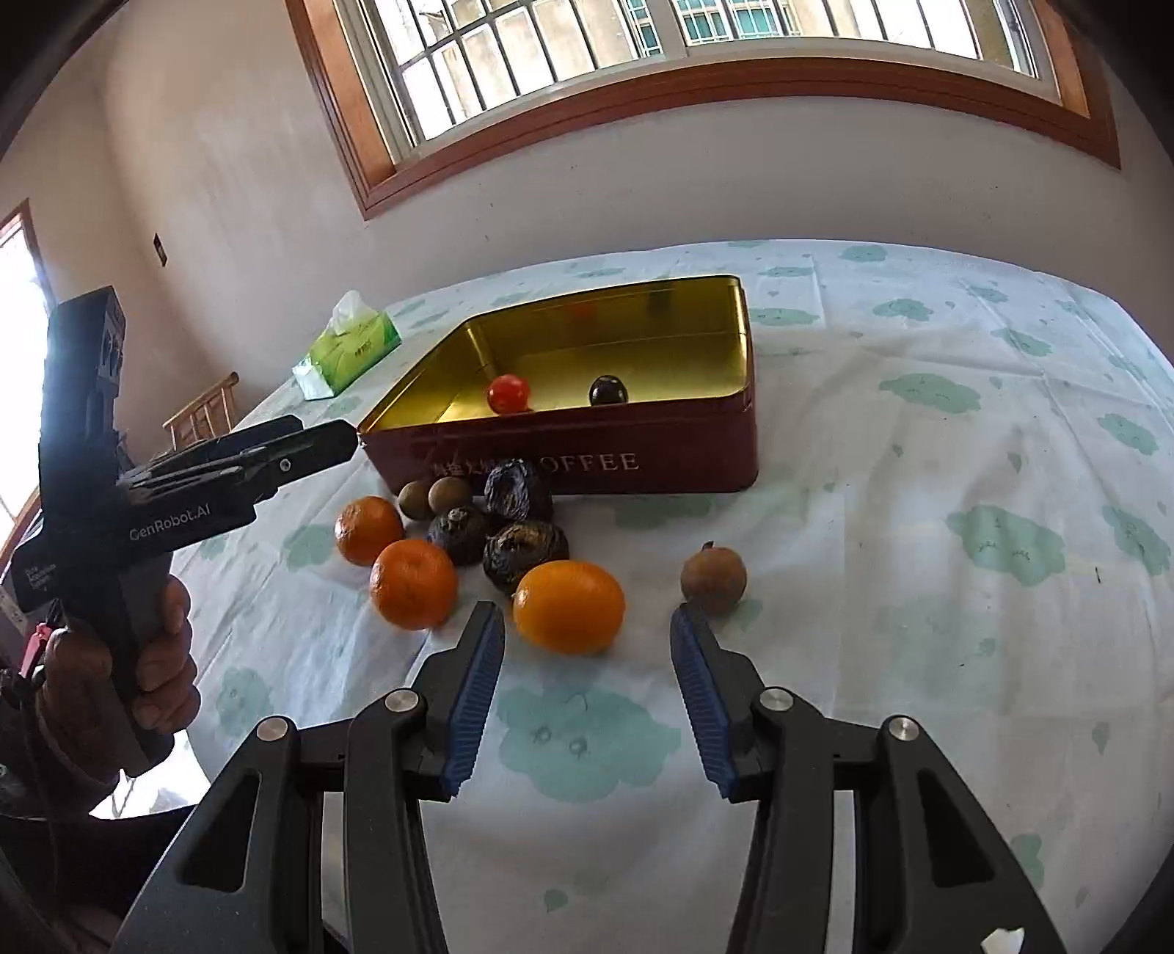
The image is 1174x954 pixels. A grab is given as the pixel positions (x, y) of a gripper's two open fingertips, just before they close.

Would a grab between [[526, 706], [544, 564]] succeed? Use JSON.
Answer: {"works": false, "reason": "blocked"}

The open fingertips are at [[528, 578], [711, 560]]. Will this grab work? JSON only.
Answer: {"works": false, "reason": "slips"}

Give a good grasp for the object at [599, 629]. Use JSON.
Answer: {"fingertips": [[486, 628], [678, 613]]}

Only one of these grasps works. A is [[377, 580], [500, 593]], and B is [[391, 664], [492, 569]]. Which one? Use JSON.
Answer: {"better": "A", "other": "slips"}

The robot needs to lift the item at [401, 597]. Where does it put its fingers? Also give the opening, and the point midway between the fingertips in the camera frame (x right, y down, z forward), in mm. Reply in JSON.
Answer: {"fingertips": [[377, 643], [474, 555]], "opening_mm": 64, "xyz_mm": [-74, 47, 198]}

